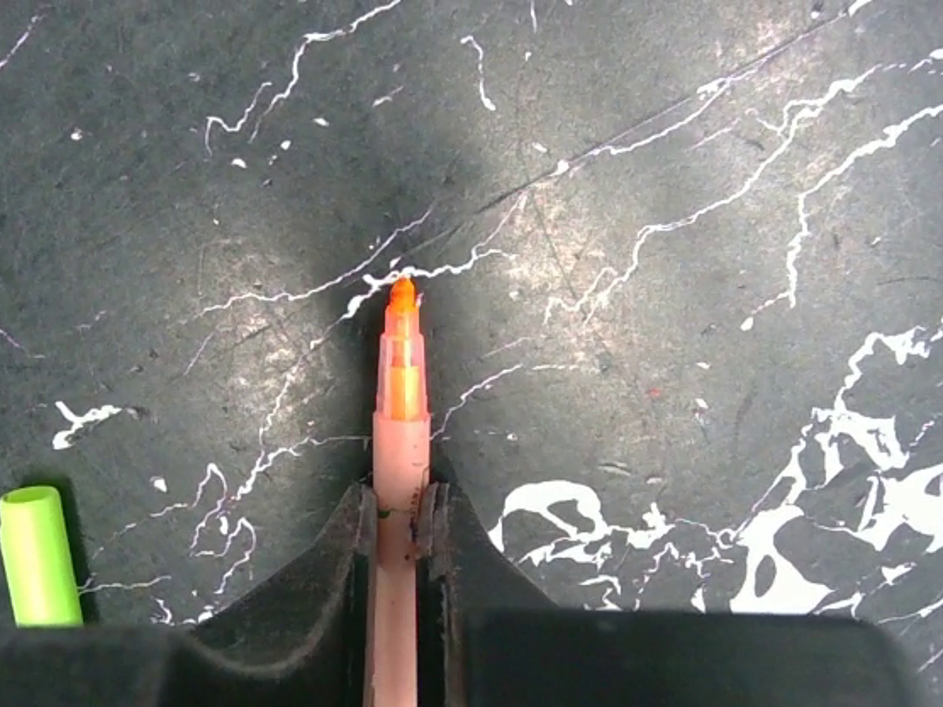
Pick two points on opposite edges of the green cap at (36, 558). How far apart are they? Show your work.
True size ≈ 1.3 cm
Edge pixels: (4, 565), (70, 552)
Size in pixels = √((70 - 4)² + (565 - 552)²) = 67 px
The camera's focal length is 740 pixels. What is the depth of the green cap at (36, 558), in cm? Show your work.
Distance from the camera = focal length × true size / size in pixels = 740 × 1.3 / 67 = 14.4 cm
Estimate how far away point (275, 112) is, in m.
0.131
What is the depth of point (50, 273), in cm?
13.8
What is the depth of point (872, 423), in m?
0.150
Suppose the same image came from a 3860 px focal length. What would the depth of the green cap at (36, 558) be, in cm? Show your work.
Distance from the camera = focal length × true size / size in pixels = 3860 × 1.3 / 67 = 74.9 cm
